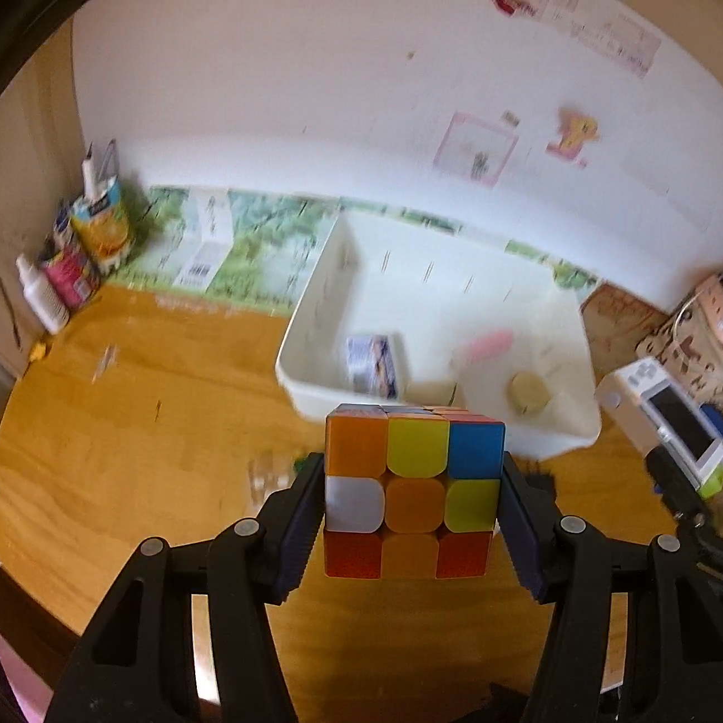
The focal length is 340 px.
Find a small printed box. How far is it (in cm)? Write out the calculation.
Position in the image: (372, 365)
Edges: (346, 370), (394, 365)
Apparent size = sqrt((394 - 346)**2 + (370 - 365)**2) = 48 px
True size ~ 4.9 cm
Depth = focal length * true size / apparent size = 340 * 4.9 / 48 = 34.7 cm
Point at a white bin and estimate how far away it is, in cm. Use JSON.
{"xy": [317, 345], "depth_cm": 37.5}
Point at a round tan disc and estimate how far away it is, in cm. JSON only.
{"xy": [529, 392], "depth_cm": 39.5}
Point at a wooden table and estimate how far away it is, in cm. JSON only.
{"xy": [128, 445], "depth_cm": 26.8}
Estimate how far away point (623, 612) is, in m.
0.288
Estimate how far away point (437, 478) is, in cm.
9.7
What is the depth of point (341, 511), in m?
0.093
